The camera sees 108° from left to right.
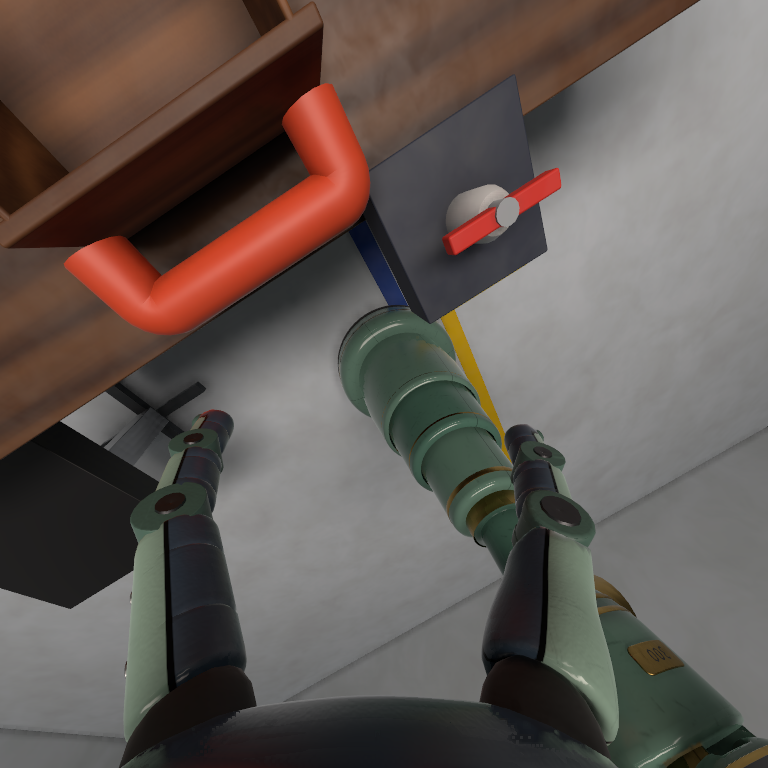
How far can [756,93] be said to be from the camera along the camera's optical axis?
42.11 inches

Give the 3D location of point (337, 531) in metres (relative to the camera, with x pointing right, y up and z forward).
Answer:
(-0.280, -0.887, 1.656)

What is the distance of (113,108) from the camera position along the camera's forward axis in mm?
205

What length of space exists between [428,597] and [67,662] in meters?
2.34

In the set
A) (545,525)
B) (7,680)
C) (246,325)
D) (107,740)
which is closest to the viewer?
(545,525)

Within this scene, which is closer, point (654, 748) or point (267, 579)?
point (654, 748)

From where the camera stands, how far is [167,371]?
1030 millimetres

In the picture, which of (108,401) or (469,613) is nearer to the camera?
(108,401)

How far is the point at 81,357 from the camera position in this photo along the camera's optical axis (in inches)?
11.11

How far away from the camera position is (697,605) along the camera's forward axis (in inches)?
71.52

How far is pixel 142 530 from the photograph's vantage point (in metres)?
0.05

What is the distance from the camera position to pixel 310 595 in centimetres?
188.9

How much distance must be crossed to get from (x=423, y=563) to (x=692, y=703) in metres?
2.06

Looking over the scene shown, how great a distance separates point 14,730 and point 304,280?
3.48 m

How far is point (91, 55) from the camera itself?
0.629 feet

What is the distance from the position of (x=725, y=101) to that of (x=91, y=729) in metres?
5.08

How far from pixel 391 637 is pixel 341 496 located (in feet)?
6.29

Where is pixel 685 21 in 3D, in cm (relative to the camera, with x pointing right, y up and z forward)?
(99.9, 120.1, 91.3)

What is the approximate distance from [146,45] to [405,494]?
173.5cm

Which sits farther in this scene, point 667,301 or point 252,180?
point 667,301

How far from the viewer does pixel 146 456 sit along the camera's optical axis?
116.2cm

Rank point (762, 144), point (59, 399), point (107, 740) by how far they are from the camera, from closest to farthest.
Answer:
point (59, 399)
point (762, 144)
point (107, 740)

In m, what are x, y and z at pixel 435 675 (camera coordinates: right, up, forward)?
(0.407, -2.306, 2.178)
